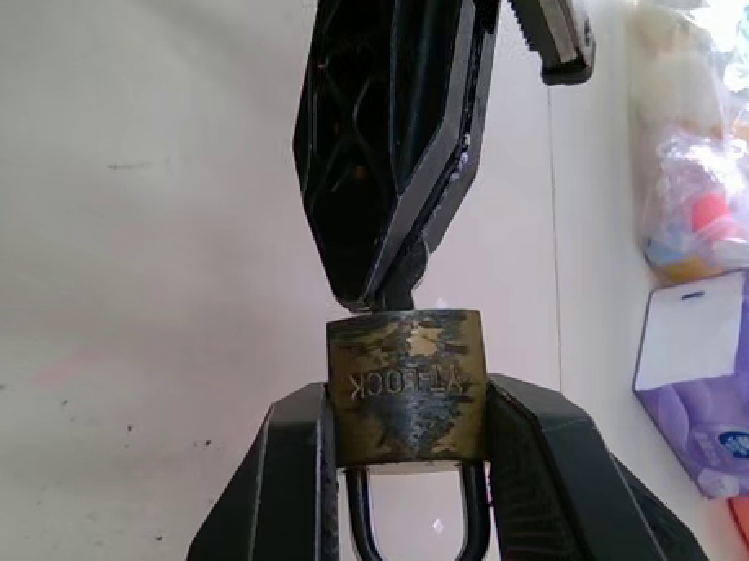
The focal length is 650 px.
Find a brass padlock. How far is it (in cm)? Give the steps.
Position in the image: (408, 369)
Edges: (330, 391), (486, 384)
Apparent size = sqrt((486 - 330)^2 + (391 - 384)^2) = 156 px
Actual size ≈ 2.3 cm
Distance from the camera = focal length * actual size / apparent size = 650 * 2.3 / 156 = 9.6 cm
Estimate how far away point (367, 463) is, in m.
0.093
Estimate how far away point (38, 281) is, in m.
0.159
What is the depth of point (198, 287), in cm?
19.1
